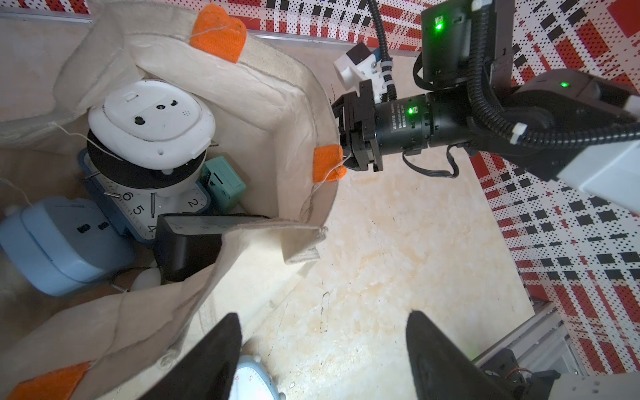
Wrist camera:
Looking at this photo, what's the depth of point (111, 120) in mm?
214mm

From where the camera sits, does point (164, 85) lie nearer than point (545, 236)? Return a boolean.
true

Relative to the camera, is point (411, 315) nearer than point (314, 214)? Return a boolean.
true

100mm: is point (251, 296) farther than that from the camera? Return a boolean.
true

Tell me the distance from the camera to point (201, 207). (in mm)
323mm

How distant is point (111, 120) from point (545, 236) in mm?
826mm

